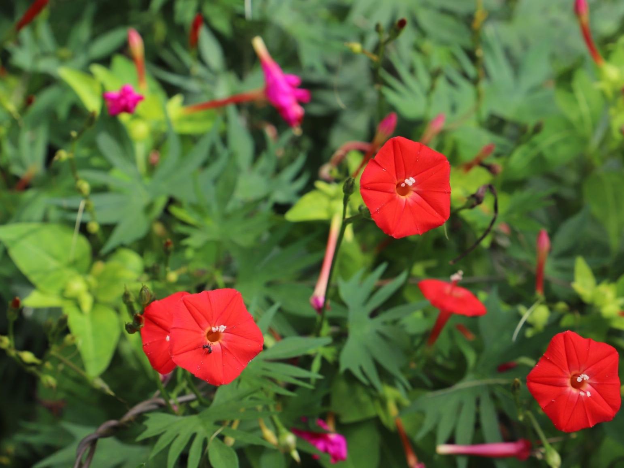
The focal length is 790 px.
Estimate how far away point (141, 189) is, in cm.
22.1
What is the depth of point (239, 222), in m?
0.211
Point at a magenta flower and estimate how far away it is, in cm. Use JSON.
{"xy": [490, 449], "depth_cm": 19.7}
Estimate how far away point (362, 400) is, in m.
0.200
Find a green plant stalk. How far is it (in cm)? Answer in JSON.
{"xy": [331, 266], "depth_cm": 18.7}
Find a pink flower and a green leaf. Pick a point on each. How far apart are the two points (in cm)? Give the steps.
Pink flower: at (282, 87), depth: about 23.3 cm
Green leaf: at (45, 252), depth: about 21.1 cm
Difference in the image plane: about 7.8 cm
Depth difference = 23.3 - 21.1 = 2.2 cm
Total distance = sqrt(difference in the image plane^2 + depth difference^2) = sqrt(7.8^2 + 2.2^2) = 8.1 cm
